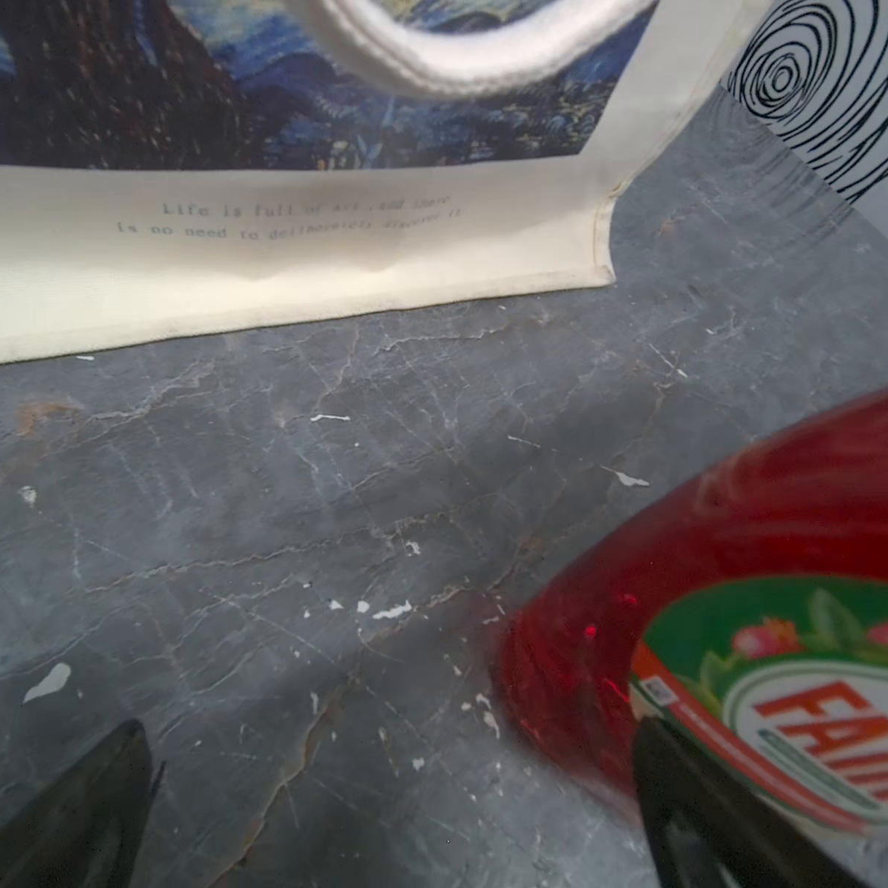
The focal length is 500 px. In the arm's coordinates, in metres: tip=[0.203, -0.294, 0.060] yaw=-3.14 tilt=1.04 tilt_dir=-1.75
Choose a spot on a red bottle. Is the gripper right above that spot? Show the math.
Red bottle: pixel (844, 608)
Where the gripper would land: (330, 744)
Error right in the image ≈ 0.057 m
Error up in the image ≈ 0.014 m
Image right, in the arm's axes = (cos(yaw), sin(yaw)) = (cos(-3.14), sin(-3.14)) = (-1.000, -0.002)
Image up, in the arm's axes = (-sin(yaw), cos(yaw)) = (0.002, -1.000)
Move = error right × image right + error up × image up = 0.057 × (-1.000, -0.002) + 0.014 × (0.002, -1.000) = (-0.057, -0.014) m
Goal = tip + move = (0.203, -0.294) + (-0.057, -0.014) = (0.146, -0.308) m
Length of the move = √((-0.057)² + (-0.014)²) = 0.059 m
Lined up (within 0.02 m)? 0.059 ≥ 0.02, so no
